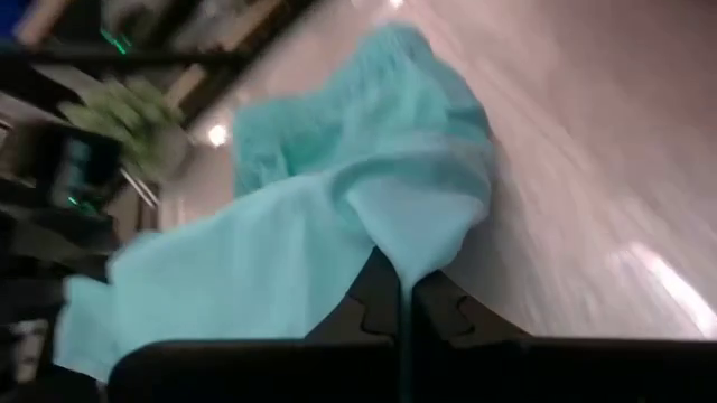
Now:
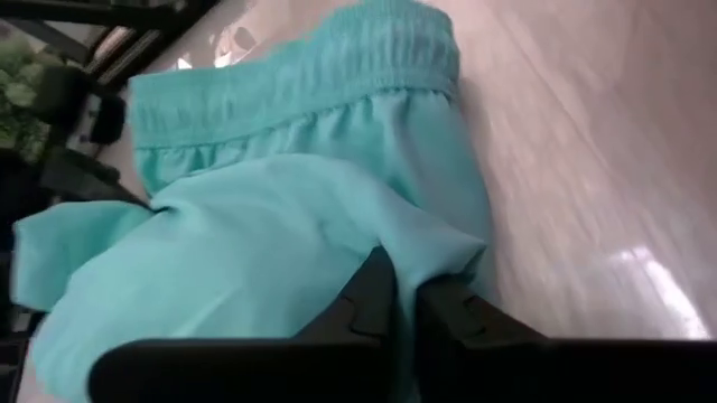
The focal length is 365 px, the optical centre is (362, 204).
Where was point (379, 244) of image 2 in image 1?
moved
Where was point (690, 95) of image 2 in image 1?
[583, 23]
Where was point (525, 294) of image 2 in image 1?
[519, 135]
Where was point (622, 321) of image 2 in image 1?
[569, 129]
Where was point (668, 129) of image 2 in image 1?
[576, 40]
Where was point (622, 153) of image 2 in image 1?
[556, 57]
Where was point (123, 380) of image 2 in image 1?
on the gripper
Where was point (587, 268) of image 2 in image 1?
[548, 112]
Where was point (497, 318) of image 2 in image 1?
on the gripper
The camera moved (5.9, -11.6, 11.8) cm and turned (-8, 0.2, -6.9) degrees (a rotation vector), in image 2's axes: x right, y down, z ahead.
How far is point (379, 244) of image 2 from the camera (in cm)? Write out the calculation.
In image 1: it moved, so can't triangulate
Estimated depth ≈ 10.8 cm
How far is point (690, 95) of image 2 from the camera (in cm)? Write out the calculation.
In image 1: (583, 23)
Lens distortion: small
With the camera's turn undone = (583, 23) rotated by (8, -0.2, 6.9) degrees = (624, -14)
Shift in y = -14 − 95 = -109 px
Pixels from centre = -14 − 204 = -218 px
Depth = (focal length × move down − pixels from centre × move ahead) / shift = (365 × (-11.6) − (-218) × 11.8) / (-109) = (-4234 − (-2572.4)) / (-109) = -1661.6 / (-109) = 15.2 cm
